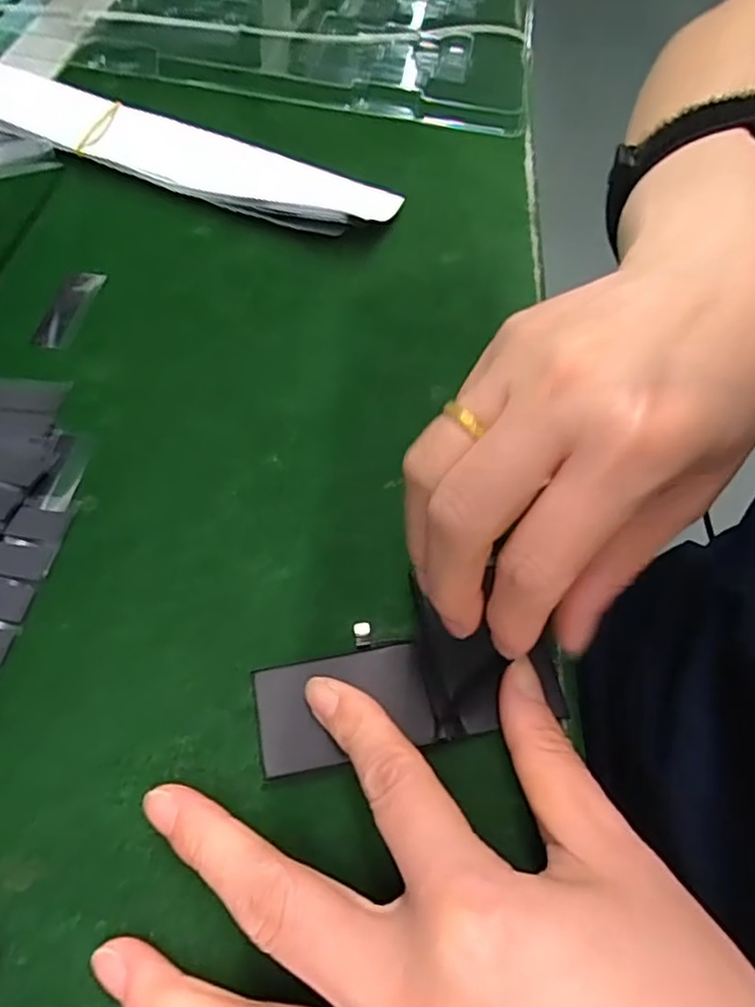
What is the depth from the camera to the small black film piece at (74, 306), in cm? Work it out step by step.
Edge pixels: (90, 272), (45, 349)
Real span parallel to the image plane ≈ 4.1 cm
Span in pixels = sqrt((90 - 45)^2 + (349 - 272)^2) = 89 px
Focal length ≈ 650 px
Depth = focal length * real span / span in pixels = 650 * 4.1 / 89 = 29.9 cm
